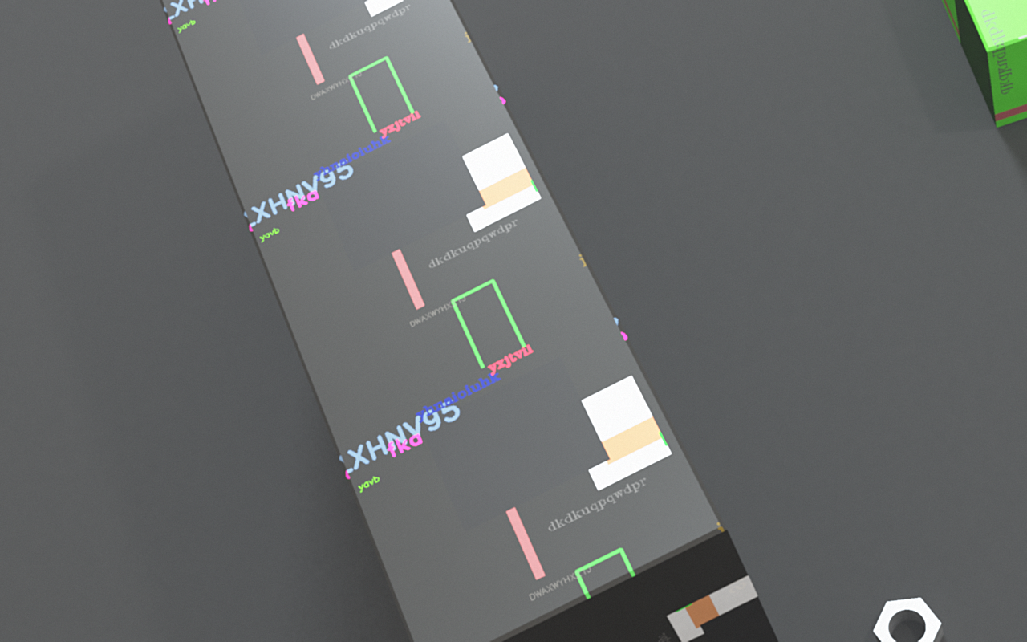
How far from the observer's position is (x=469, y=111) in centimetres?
44.1

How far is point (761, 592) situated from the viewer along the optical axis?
1.881 feet

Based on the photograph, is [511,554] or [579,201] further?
[579,201]

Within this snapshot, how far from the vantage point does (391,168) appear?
0.439 meters

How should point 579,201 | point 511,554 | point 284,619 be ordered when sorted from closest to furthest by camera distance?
1. point 511,554
2. point 284,619
3. point 579,201

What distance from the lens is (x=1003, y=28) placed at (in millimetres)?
596

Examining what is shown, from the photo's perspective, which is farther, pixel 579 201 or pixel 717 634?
pixel 579 201

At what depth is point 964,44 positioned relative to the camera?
0.639 meters

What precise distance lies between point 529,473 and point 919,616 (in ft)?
0.659

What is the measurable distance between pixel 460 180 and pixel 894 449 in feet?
0.681

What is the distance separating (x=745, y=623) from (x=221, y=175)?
0.352 meters

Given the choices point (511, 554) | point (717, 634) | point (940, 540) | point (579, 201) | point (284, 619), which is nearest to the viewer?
point (511, 554)

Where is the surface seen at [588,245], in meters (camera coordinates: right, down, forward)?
(0.025, -0.025, 0.649)

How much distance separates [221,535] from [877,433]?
21.0 cm

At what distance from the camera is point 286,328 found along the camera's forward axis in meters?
0.667

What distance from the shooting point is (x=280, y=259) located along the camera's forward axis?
0.436m

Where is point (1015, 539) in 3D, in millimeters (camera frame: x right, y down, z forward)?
(143, 62, 560)

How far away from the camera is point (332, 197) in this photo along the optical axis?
44.0cm

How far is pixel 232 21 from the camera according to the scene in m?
0.475

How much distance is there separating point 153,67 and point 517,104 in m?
0.150

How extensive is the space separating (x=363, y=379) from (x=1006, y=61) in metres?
0.275

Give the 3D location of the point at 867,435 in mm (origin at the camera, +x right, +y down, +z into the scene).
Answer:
(106, 34, 588)
